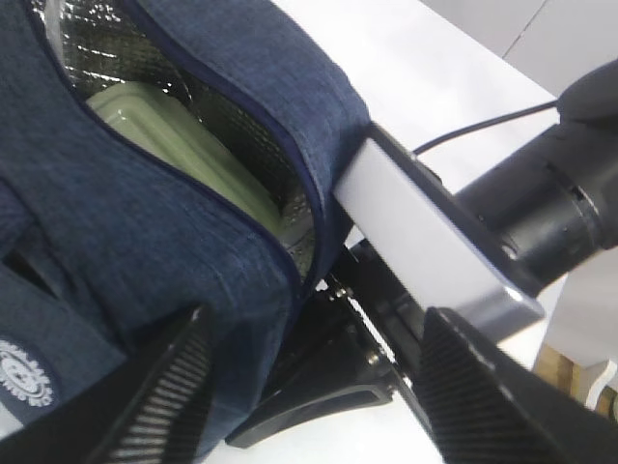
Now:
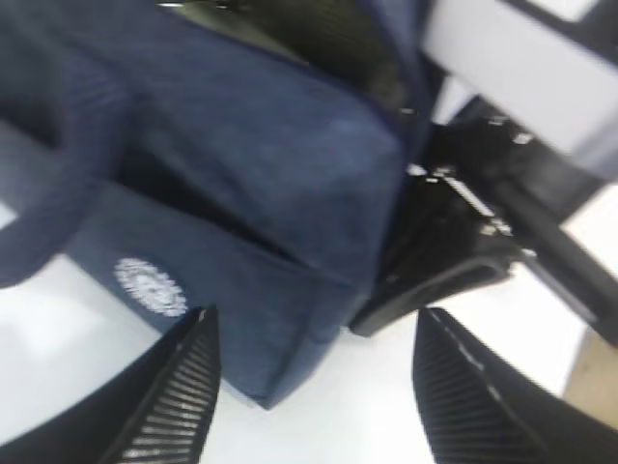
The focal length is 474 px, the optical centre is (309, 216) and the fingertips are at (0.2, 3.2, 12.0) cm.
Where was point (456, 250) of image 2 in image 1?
[342, 374]
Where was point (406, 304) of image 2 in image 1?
[288, 419]
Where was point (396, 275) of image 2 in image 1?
[281, 390]
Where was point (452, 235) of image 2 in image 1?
[342, 357]
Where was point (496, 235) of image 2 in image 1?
[381, 363]
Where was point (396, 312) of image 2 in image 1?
[278, 426]
